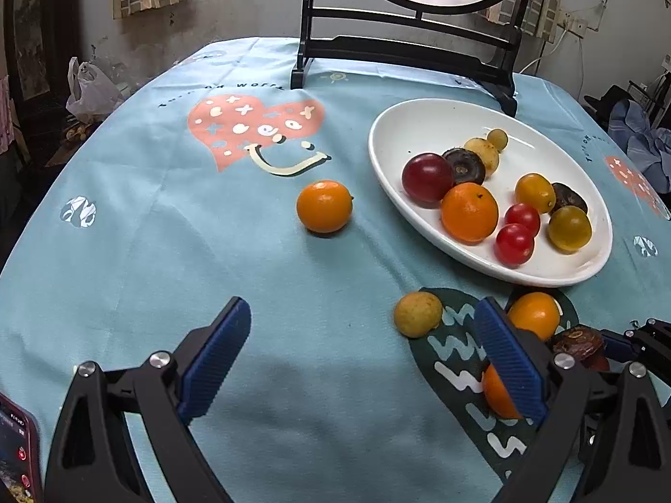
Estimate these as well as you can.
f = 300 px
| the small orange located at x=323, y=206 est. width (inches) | 1.5 |
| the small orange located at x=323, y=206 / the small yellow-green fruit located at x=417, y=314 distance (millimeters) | 92 |
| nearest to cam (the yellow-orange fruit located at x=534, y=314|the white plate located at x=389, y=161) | yellow-orange fruit |
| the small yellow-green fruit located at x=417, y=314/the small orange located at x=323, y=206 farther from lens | small orange |
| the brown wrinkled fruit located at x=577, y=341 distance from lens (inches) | 5.5 |
